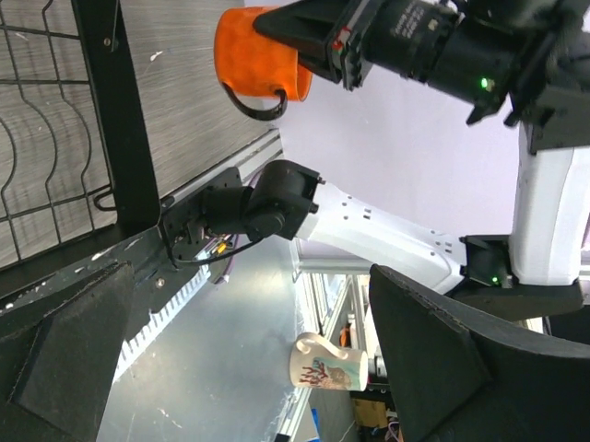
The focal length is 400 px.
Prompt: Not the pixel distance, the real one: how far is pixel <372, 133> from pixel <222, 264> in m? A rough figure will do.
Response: 0.36m

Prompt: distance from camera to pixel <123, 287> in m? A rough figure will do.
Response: 0.13m

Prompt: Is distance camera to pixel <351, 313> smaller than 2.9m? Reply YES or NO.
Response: YES

